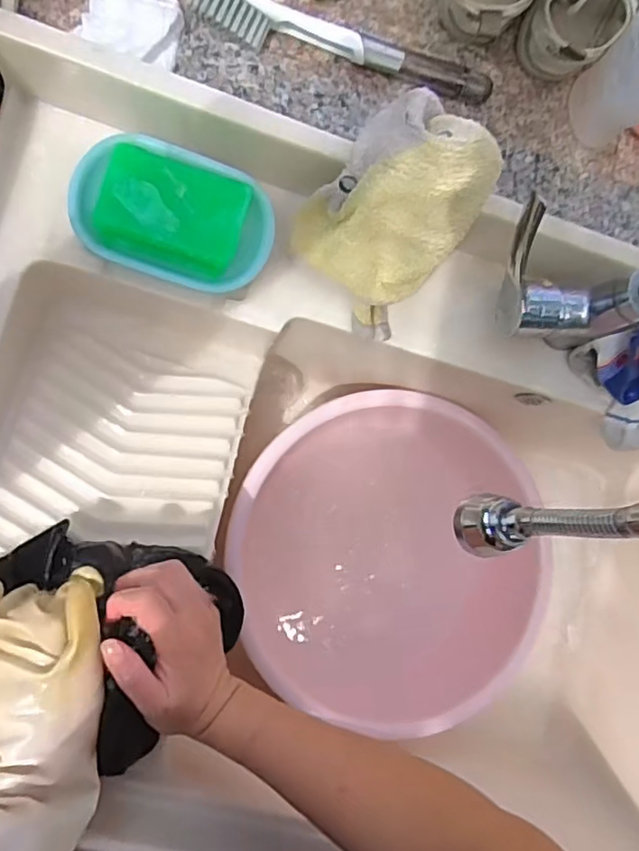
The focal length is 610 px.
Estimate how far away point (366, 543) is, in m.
0.602
